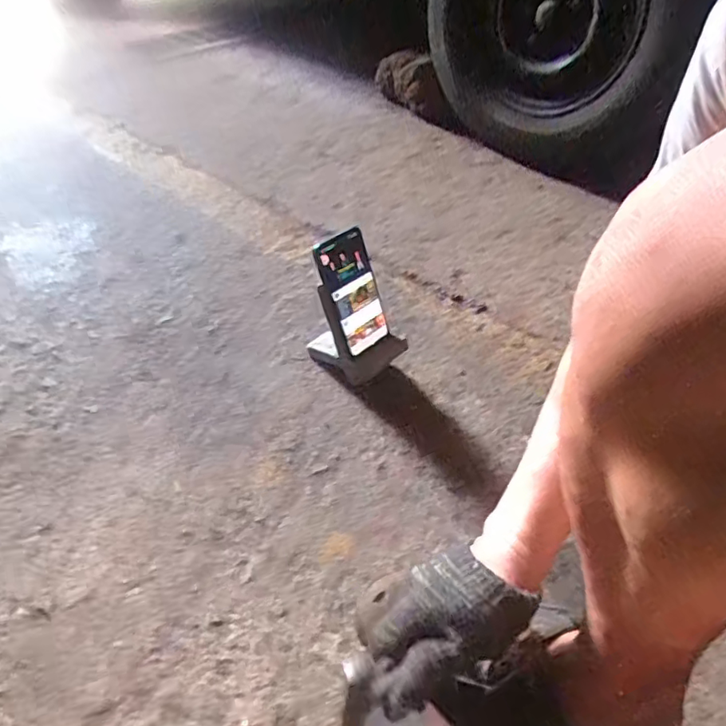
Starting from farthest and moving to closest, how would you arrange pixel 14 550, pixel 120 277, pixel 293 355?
pixel 120 277 > pixel 293 355 > pixel 14 550

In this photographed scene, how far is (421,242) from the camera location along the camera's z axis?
116.1 centimetres

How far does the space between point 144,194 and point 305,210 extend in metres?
0.330

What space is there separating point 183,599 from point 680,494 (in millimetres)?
500

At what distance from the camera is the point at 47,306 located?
2.871 ft

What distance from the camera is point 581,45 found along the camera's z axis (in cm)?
131.7

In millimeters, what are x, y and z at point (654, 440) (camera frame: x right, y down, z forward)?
(119, 32, 228)

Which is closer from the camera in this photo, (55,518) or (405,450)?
(55,518)

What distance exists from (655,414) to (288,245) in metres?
0.928

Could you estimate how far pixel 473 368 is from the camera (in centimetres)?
86.1

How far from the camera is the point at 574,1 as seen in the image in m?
1.309

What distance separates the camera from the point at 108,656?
532 mm

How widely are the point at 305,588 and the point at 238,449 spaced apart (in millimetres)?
202

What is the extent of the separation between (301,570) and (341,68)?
173.6 cm

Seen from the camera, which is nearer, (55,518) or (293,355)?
(55,518)

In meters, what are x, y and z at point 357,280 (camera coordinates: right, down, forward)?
(-0.008, -0.110, 0.747)

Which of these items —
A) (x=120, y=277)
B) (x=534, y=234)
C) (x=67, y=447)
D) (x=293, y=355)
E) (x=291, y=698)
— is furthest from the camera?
(x=534, y=234)

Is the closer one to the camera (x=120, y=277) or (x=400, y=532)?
(x=400, y=532)

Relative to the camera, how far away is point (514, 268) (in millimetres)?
1106

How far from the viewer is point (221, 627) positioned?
0.558 metres

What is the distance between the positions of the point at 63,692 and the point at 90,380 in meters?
0.395

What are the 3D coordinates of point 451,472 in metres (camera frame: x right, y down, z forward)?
(0.111, 0.137, 0.699)

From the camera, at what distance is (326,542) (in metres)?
0.629
